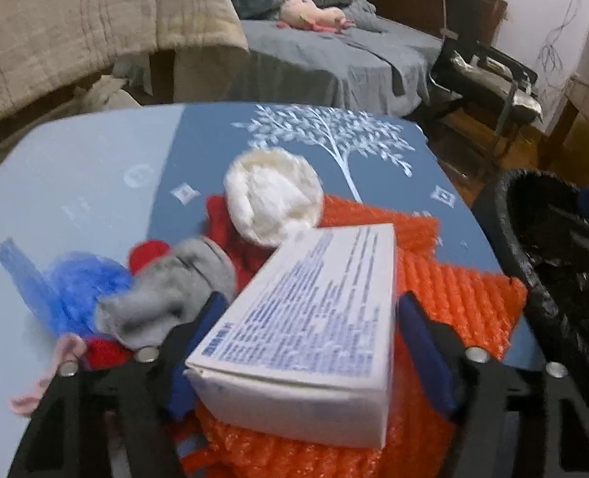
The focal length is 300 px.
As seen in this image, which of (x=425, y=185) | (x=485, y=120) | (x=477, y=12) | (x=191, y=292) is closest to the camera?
(x=191, y=292)

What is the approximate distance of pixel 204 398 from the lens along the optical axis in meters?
0.080

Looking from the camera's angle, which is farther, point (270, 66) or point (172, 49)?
point (270, 66)

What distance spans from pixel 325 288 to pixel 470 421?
0.225ft

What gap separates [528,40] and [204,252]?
2.796m

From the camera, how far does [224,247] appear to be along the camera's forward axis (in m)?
0.164

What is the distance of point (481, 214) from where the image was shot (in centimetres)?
26.2

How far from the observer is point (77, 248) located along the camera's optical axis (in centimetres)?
18.1

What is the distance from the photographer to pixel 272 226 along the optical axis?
15.6cm

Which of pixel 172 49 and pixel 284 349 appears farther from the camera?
pixel 172 49

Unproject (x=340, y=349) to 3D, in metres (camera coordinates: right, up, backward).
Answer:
(0.012, -0.031, -0.077)

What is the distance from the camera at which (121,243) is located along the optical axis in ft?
0.628

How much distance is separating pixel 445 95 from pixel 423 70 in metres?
0.386

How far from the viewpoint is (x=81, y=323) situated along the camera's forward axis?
0.376ft

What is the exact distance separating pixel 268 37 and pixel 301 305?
40.21 inches

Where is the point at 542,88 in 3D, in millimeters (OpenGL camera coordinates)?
(2015, 1213, -1540)

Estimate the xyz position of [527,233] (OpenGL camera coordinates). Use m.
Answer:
(0.366, 0.003, -0.363)

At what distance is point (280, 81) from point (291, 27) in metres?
0.438

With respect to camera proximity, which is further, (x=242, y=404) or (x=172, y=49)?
(x=172, y=49)

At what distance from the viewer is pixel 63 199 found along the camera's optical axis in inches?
8.30

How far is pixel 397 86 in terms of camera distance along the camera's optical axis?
97.6 centimetres

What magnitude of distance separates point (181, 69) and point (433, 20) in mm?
2460

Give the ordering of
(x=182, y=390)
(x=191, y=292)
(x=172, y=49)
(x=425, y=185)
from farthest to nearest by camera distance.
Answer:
(x=172, y=49) → (x=425, y=185) → (x=191, y=292) → (x=182, y=390)
